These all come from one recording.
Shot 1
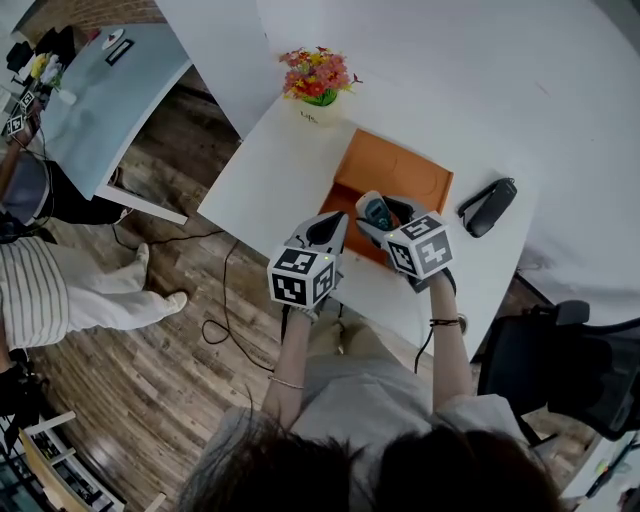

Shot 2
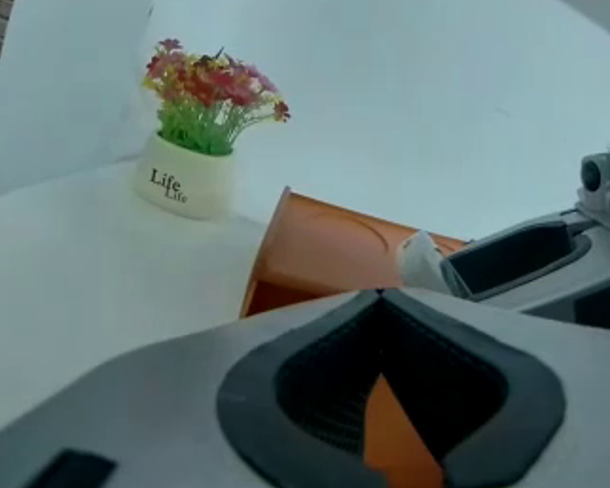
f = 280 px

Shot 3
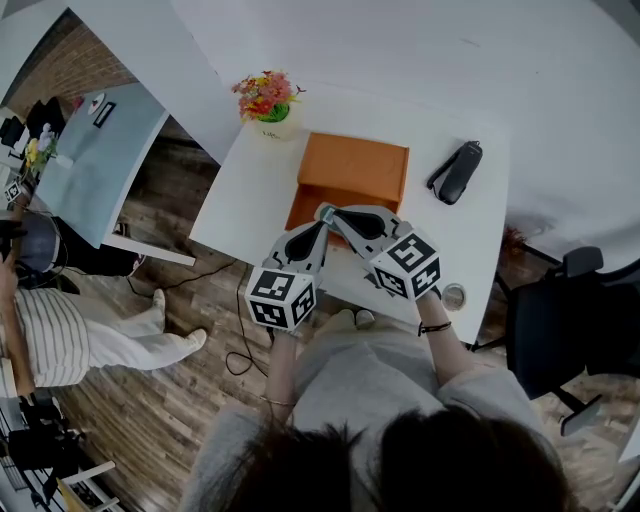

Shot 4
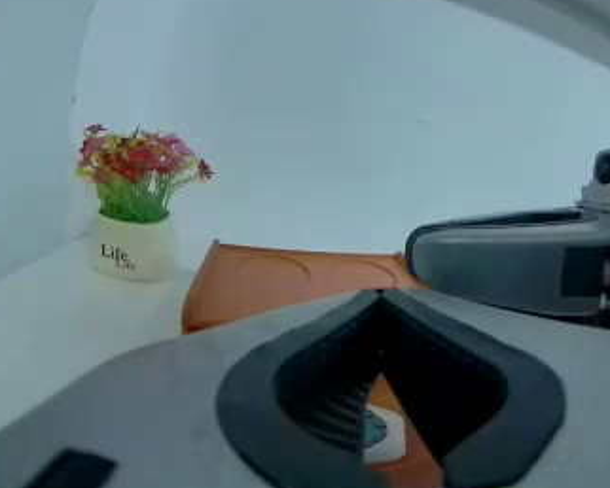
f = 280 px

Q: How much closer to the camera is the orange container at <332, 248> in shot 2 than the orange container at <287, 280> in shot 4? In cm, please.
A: 7.5 cm
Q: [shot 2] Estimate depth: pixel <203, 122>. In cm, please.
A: 30.1 cm
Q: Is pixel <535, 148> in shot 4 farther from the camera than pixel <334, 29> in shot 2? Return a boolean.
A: true
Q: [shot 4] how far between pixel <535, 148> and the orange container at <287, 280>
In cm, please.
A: 67.2 cm
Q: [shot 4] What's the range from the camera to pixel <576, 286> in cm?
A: 8.1 cm
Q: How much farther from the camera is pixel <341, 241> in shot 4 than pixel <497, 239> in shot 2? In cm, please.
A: 46.0 cm
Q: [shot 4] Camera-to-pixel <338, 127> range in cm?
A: 53.6 cm
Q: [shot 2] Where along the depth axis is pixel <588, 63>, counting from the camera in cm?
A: 33.4 cm
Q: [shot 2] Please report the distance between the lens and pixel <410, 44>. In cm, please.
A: 40.4 cm
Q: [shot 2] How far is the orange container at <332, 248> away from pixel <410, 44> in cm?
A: 42.3 cm
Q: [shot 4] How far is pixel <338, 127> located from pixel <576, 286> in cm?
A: 52.1 cm
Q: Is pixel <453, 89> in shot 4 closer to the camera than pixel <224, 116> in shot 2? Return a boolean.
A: false
